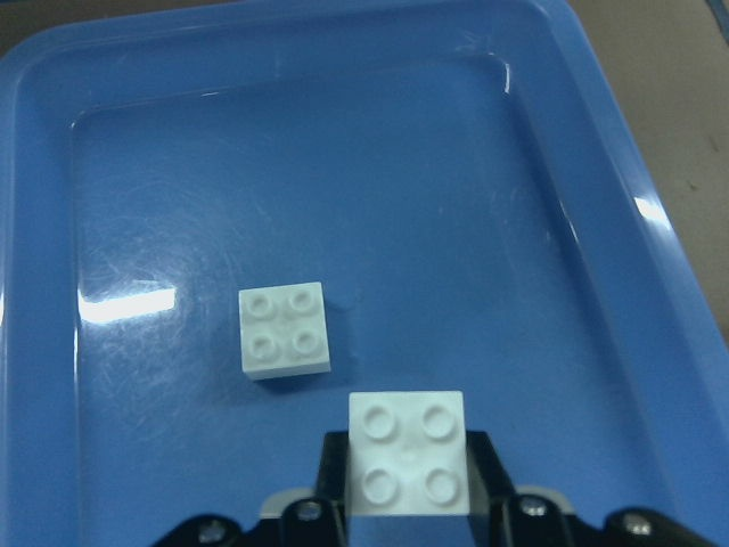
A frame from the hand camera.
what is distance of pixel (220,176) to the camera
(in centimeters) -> Estimated at 24.5 cm.
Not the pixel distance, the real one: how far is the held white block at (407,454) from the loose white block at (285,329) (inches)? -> Looks like 2.9 in.
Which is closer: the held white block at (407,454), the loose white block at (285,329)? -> The held white block is closest.
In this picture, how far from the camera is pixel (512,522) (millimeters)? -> 108 mm from the camera.
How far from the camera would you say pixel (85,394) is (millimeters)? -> 208 mm.
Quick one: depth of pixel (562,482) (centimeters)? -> Roughly 20.3 cm.
